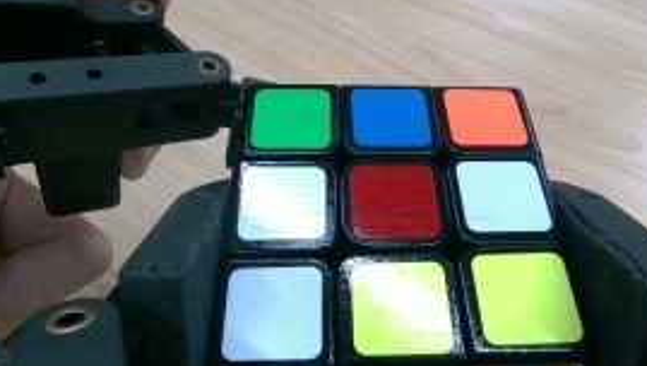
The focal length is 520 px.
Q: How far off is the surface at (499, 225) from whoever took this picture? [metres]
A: 0.080 m
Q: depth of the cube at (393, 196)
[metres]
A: 0.084 m
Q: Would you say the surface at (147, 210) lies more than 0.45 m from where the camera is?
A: no
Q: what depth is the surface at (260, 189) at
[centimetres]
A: 8.5 cm
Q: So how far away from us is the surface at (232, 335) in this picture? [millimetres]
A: 70 mm
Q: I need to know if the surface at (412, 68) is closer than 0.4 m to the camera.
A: yes
